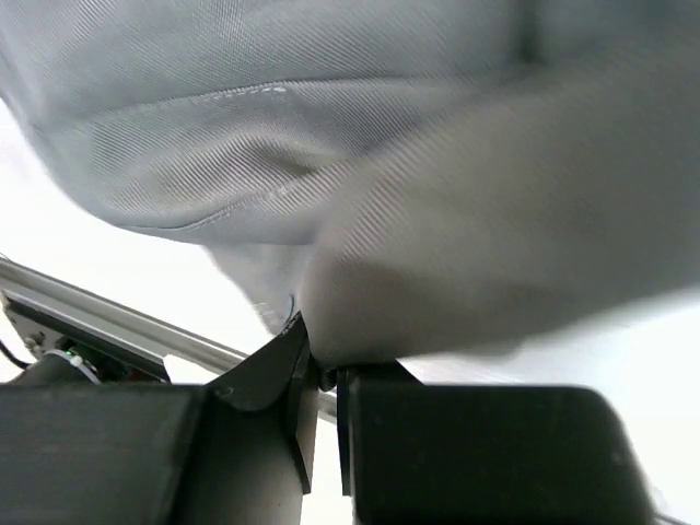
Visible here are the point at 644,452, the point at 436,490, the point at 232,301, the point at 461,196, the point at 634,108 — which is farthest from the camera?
the point at 232,301

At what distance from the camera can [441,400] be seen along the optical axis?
0.112ft

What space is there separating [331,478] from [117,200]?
21.4cm

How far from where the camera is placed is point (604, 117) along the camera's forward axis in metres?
0.114

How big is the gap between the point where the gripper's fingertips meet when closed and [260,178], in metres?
0.062

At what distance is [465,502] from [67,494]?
28 mm

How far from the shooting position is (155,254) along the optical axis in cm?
24.5

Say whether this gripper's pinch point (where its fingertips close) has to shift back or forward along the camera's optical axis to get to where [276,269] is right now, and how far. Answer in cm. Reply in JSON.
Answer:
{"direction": "forward", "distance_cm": 5.3}

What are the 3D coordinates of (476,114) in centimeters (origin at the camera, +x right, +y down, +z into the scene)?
(3.8, -4.6, 12.8)

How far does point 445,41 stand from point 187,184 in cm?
12.2

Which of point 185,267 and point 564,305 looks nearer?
point 564,305

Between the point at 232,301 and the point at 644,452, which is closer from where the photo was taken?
the point at 644,452

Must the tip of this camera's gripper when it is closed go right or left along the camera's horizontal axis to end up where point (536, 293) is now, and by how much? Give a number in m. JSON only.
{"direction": "right", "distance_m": 0.070}

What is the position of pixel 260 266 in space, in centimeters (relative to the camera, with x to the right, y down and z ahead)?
(-4.2, 0.0, 20.7)

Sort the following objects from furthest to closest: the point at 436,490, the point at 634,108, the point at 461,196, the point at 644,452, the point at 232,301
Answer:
the point at 232,301, the point at 644,452, the point at 461,196, the point at 634,108, the point at 436,490

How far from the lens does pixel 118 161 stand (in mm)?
205

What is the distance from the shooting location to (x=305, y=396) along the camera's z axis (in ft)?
0.303

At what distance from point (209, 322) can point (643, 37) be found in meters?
0.237

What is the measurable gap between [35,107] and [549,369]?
271 millimetres

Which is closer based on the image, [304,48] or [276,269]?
[304,48]

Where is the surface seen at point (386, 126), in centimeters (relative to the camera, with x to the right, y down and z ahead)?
(1.3, -4.7, 14.2)

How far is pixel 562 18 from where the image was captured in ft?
0.358

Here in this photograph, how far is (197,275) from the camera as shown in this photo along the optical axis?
23.8cm

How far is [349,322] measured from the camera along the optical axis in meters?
0.119

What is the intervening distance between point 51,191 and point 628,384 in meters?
0.316

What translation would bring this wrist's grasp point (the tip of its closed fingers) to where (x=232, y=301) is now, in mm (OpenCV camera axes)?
(-58, 3, 87)

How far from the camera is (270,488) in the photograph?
0.215 feet
